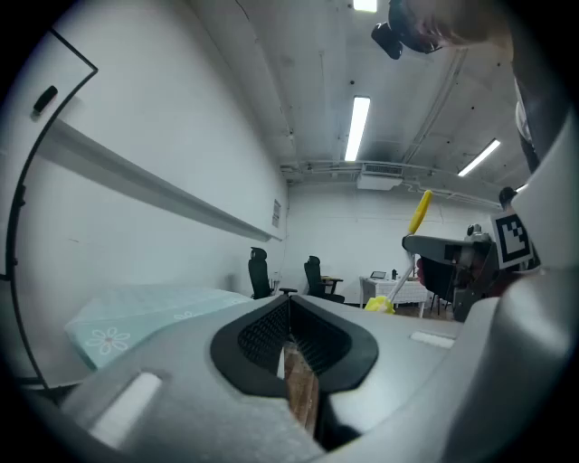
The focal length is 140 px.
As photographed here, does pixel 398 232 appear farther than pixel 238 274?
Yes

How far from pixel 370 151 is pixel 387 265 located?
2738 millimetres

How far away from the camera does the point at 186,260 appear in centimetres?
108.2

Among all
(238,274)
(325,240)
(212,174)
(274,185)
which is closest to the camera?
(212,174)

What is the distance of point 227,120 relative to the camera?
1.240 meters

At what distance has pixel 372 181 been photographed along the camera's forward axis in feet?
9.389

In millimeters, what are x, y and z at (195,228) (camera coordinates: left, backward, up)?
(939, -1200, 3)

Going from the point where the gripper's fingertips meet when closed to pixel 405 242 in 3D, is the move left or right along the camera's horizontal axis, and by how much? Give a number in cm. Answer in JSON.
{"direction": "right", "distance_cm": 16.8}

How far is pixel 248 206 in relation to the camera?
6.184 feet

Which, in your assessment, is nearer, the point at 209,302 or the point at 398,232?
the point at 209,302

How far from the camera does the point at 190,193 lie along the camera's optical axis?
0.956 m

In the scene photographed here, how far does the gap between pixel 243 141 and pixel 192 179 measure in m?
1.042

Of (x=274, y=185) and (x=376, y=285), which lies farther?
(x=274, y=185)

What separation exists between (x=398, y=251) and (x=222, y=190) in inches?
154.62

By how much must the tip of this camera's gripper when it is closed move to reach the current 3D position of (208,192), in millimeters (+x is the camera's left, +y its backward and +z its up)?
(780, -1045, 401)

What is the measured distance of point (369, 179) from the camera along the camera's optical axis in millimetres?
2819

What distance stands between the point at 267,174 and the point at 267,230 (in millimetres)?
1054

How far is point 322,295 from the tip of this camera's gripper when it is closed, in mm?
2360

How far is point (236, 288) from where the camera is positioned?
6.125 feet

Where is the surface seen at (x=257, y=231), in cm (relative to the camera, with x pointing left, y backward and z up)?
(61.0, -249.8, -6.2)

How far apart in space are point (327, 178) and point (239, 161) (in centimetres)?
271.5

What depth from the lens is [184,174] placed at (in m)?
0.873

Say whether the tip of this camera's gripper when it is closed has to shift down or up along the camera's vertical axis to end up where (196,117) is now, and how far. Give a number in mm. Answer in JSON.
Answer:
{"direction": "up", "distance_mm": 1043}

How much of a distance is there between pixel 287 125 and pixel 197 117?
1.409 meters

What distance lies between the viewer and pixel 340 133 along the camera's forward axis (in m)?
2.194

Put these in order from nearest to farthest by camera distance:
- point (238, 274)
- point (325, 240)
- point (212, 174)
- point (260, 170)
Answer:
point (212, 174)
point (238, 274)
point (260, 170)
point (325, 240)

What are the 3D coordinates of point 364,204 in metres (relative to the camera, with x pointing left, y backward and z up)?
(-1.966, -3.319, 0.634)
